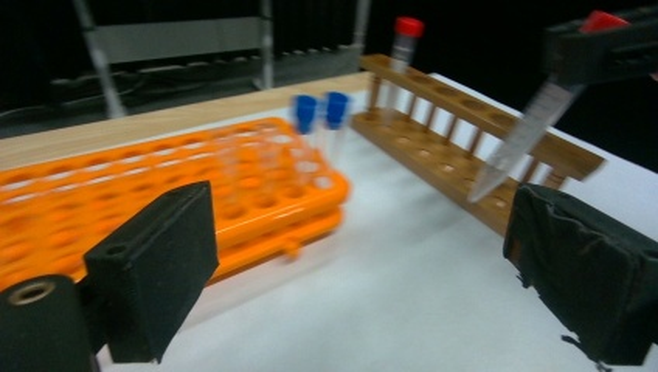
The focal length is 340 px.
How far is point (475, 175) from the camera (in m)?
0.335
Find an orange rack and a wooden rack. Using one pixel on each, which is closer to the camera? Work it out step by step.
Orange rack: pixel (69, 197), depth ≈ 21.3 cm
Wooden rack: pixel (444, 163), depth ≈ 34.7 cm
Depths: 21.3 < 34.7
Closer: orange rack
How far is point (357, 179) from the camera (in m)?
0.337
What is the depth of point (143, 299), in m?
0.063
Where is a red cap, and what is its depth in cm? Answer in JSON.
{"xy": [410, 27], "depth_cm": 31.7}
